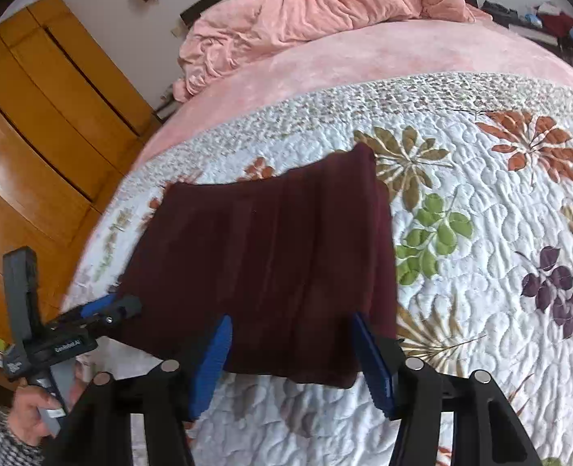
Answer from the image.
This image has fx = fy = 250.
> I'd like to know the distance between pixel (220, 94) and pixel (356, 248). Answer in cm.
about 89.9 centimetres
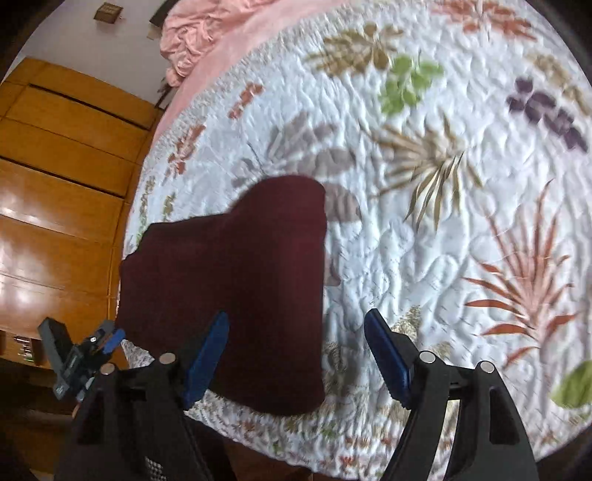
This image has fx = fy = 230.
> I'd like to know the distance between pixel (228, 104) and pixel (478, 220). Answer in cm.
about 41.0 centimetres
